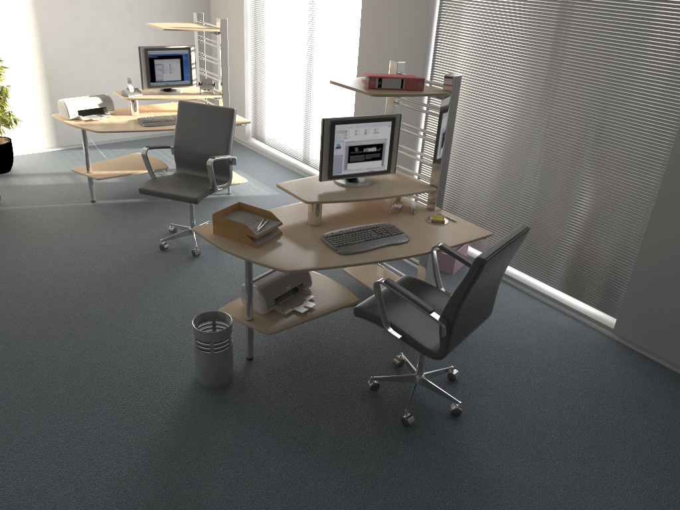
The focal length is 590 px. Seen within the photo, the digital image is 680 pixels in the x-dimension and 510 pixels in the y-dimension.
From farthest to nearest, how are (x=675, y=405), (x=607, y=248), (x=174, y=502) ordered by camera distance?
(x=607, y=248)
(x=675, y=405)
(x=174, y=502)

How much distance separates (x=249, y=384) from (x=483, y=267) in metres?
1.50

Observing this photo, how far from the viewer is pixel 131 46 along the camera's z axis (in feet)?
21.9

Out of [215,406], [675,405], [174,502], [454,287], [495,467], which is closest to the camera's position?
[174,502]

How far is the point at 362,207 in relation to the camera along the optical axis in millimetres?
3708

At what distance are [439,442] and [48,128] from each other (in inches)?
222

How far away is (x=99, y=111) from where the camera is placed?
5266 millimetres

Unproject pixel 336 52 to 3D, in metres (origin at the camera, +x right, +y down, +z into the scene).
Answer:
(-0.04, -1.96, 5.72)

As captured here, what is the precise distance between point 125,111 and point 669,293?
15.3ft

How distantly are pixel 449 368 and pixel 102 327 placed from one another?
2128mm

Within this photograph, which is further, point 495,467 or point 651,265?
point 651,265

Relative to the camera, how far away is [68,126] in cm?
661

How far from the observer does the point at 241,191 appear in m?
5.82

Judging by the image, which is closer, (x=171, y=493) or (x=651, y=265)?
(x=171, y=493)

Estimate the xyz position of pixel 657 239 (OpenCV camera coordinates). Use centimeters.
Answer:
(189, -9, 352)

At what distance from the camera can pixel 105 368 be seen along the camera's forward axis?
130 inches

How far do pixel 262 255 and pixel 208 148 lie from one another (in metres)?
1.85

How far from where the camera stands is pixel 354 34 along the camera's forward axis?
528cm

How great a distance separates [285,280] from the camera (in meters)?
3.47

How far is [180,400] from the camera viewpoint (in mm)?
3107

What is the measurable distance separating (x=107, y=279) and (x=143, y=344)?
0.88 metres

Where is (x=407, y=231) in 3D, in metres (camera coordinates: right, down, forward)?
(0.39, -0.14, 3.42)

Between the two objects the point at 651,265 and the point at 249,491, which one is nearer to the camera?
the point at 249,491
